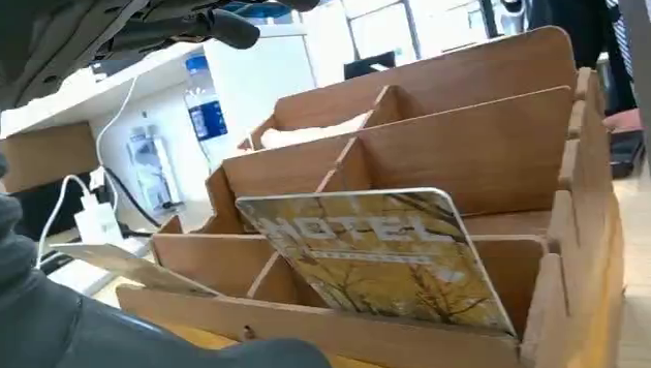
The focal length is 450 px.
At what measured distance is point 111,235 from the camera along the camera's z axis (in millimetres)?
508

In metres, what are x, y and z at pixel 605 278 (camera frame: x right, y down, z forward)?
(0.100, 0.034, 0.165)

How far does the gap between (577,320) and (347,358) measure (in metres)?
0.06

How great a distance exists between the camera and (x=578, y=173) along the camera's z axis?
0.14 m

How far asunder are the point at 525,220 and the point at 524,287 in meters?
0.07

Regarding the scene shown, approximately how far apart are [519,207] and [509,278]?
0.256 feet

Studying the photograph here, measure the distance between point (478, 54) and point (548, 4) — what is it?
0.64 m

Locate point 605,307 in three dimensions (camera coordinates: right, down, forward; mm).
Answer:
(97, 43, 161)

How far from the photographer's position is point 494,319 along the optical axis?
104 mm

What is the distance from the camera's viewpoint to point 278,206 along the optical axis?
100 mm

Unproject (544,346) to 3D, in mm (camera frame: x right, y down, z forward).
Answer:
(48, 36, 101)

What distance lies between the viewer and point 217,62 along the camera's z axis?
532 millimetres

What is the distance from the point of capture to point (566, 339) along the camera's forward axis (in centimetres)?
11.6

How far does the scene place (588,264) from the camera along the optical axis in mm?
142

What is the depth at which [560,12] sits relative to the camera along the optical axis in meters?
0.73

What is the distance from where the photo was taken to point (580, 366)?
0.12 m
